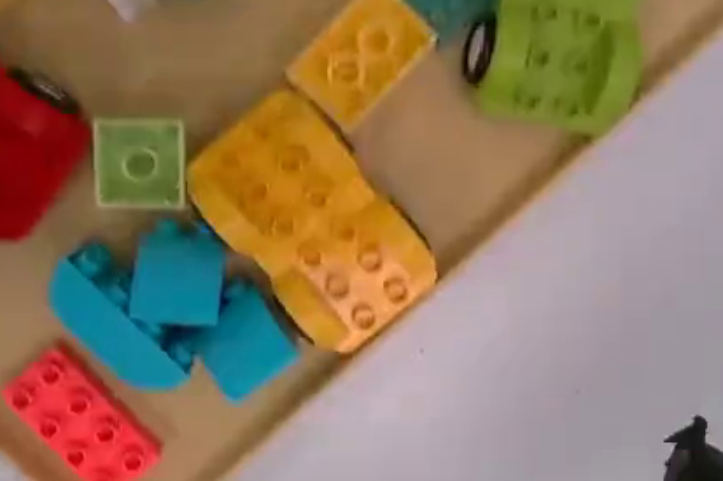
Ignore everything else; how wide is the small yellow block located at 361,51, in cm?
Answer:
3.3 centimeters
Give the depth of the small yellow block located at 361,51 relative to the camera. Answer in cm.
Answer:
24.8 centimeters
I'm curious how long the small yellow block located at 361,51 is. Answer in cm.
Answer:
4.8 centimeters
